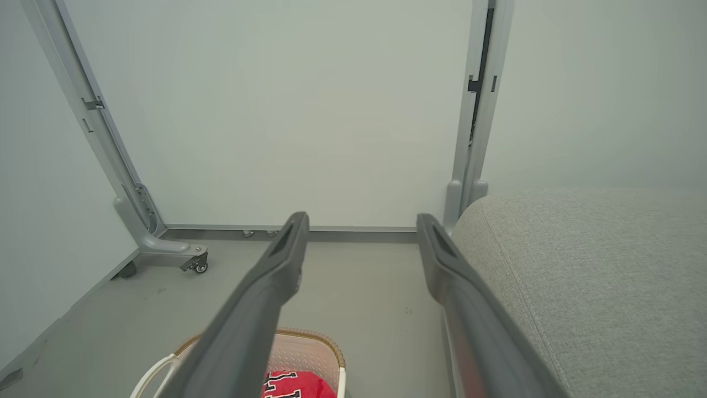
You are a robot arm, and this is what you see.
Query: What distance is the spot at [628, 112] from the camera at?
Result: about 0.605 m
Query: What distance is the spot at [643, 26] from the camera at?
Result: about 0.521 m
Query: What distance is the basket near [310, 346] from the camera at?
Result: about 0.461 m
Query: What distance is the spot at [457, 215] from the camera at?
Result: about 0.771 m
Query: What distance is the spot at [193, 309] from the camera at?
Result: about 0.700 m
